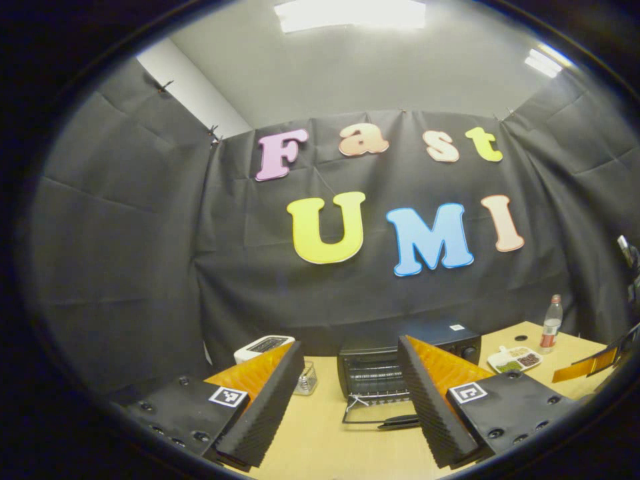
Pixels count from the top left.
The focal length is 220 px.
| Euclidean the spot at pixel column 452, row 205–the spot at pixel column 380, row 395 (inches) | 36.1 |
| larger camera distance the spot at pixel column 417, row 383 or the spot at pixel column 425, row 119 | spot at pixel column 425, row 119 |
| straight-line distance the spot at pixel column 425, row 119 to the spot at pixel column 274, row 251 (inches) | 49.6 |
| proximity winner the spot at pixel column 452, row 205 vs the spot at pixel column 381, row 165 | spot at pixel column 452, row 205 |
| the spot at pixel column 407, row 282 z-depth (inches) | 32.1 |
| closer to viewer the spot at pixel column 380, row 395 vs the spot at pixel column 274, row 251 | spot at pixel column 380, row 395 |
